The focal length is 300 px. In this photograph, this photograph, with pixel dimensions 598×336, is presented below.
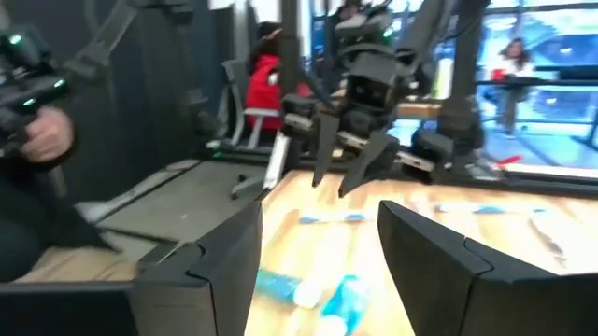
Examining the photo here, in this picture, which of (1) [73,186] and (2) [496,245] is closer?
(2) [496,245]

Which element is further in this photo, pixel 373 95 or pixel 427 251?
pixel 373 95

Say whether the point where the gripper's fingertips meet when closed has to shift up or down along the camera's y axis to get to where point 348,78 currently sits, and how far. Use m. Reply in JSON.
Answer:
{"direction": "up", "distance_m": 0.108}

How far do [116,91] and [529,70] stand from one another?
4.337 m

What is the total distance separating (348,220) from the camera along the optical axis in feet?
1.647

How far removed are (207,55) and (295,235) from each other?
3.322m

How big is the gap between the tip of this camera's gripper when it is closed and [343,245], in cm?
34.9

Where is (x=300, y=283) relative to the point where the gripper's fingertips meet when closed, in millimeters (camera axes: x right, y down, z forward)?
(-7, 112, 227)

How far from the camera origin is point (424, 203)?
0.554 meters

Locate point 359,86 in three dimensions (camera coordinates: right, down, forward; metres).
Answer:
(0.063, -0.081, 0.313)

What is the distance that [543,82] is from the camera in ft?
11.555

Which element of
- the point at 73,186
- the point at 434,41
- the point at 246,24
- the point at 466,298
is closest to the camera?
the point at 466,298

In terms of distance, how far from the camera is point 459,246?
70mm

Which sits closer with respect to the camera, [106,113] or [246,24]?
[106,113]

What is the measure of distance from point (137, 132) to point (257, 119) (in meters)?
1.176

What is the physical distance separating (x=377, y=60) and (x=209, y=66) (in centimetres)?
341.1

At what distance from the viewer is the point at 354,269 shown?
0.389m

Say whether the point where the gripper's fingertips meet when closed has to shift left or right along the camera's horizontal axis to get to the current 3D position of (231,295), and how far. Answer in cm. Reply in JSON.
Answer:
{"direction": "left", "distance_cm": 2.6}

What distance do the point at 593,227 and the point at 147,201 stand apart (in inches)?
100.82

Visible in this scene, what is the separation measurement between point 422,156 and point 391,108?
2.36 inches

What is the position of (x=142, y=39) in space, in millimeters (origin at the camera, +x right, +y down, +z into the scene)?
(-1310, -1060, 2550)

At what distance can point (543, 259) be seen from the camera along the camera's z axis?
1.305 ft

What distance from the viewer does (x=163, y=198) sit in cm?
246.3

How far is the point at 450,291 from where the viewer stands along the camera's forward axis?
0.217 feet

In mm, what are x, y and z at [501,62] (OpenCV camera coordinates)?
(2427, -1228, 3588)

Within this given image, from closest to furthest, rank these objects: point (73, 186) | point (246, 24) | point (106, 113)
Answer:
point (73, 186)
point (106, 113)
point (246, 24)

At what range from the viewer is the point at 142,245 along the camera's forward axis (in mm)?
1852
